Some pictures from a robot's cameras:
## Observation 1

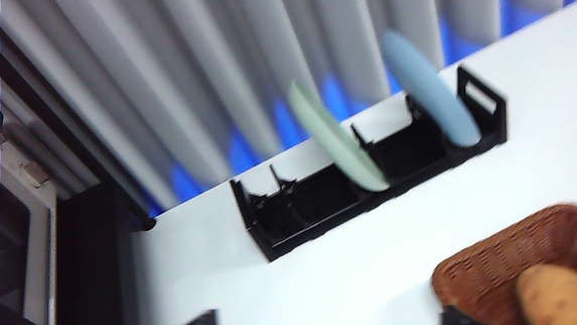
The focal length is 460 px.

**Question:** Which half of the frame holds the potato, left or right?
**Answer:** Right

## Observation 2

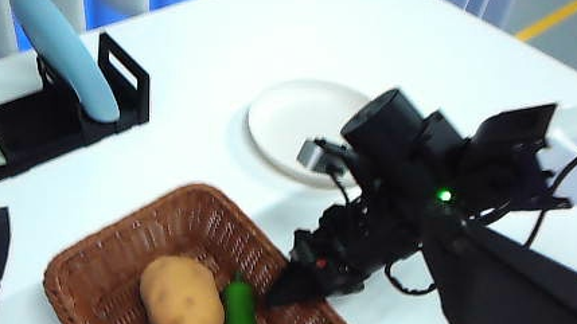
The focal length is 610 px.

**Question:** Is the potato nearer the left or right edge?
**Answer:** Left

